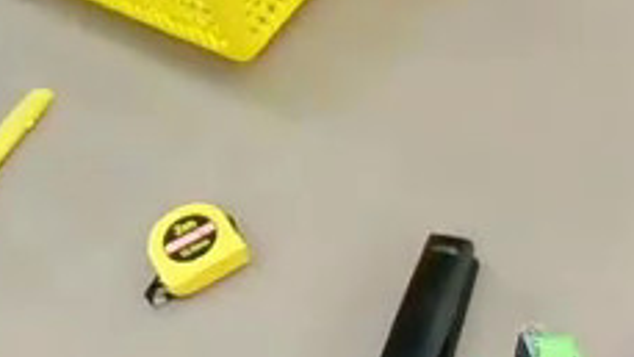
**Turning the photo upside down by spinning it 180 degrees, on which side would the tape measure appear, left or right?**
right

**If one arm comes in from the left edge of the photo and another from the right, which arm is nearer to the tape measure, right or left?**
left

